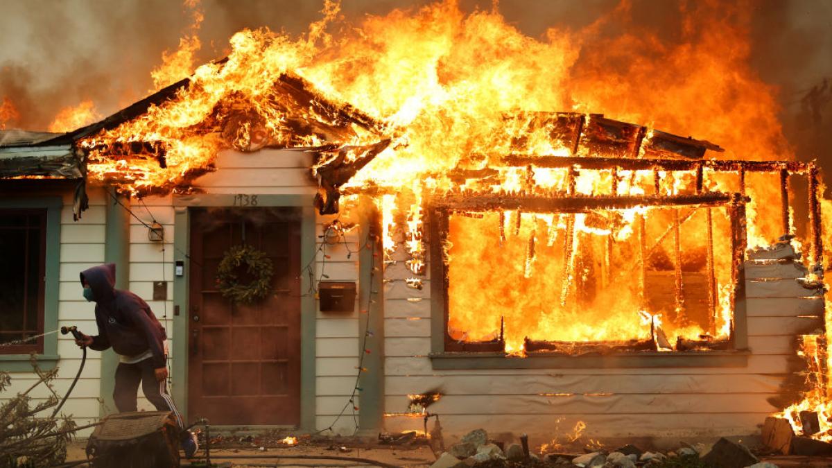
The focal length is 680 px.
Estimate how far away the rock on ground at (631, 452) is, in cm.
755.5
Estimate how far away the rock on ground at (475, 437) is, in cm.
751.6
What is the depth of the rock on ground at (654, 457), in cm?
727.0
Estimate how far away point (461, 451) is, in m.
7.242
